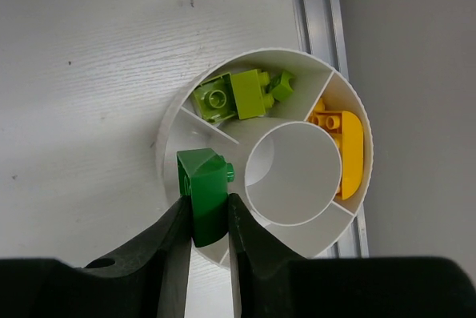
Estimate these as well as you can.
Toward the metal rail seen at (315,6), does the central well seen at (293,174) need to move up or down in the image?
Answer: Up
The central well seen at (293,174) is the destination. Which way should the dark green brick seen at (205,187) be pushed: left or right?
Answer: Right
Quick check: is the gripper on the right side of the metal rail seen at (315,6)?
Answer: No
